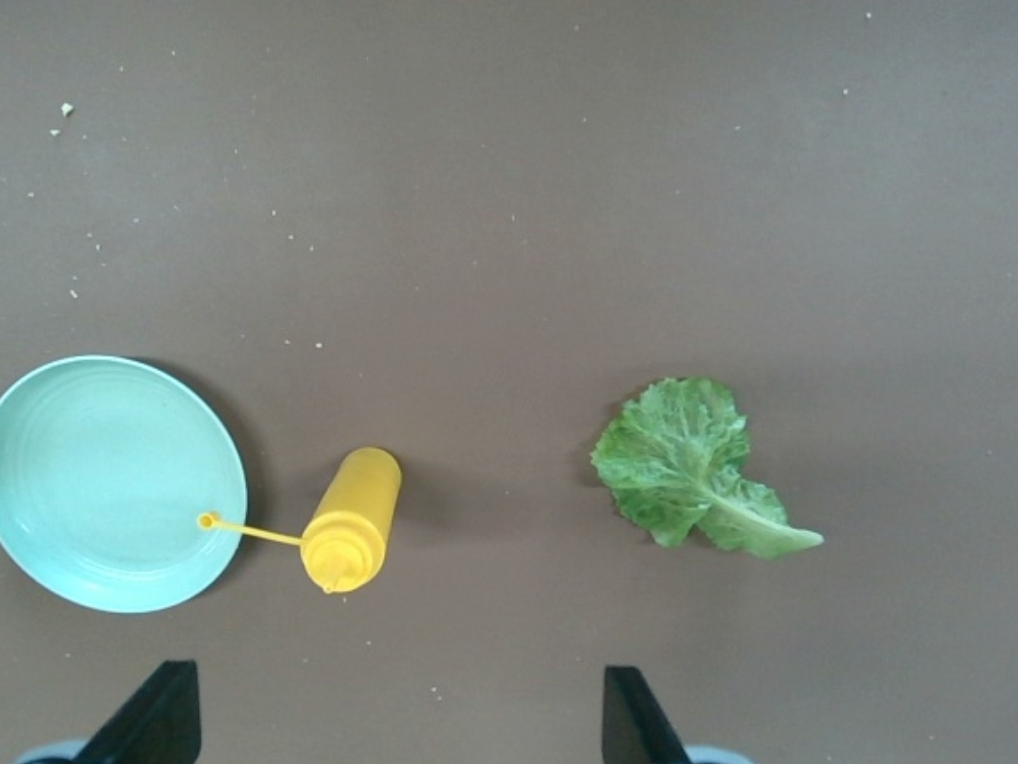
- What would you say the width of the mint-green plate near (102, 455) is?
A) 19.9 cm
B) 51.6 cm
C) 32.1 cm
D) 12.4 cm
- A
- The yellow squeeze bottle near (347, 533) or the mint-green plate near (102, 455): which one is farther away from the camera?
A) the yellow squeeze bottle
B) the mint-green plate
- B
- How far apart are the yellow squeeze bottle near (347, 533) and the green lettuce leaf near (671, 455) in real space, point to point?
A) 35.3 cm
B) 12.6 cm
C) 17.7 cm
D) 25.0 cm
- D
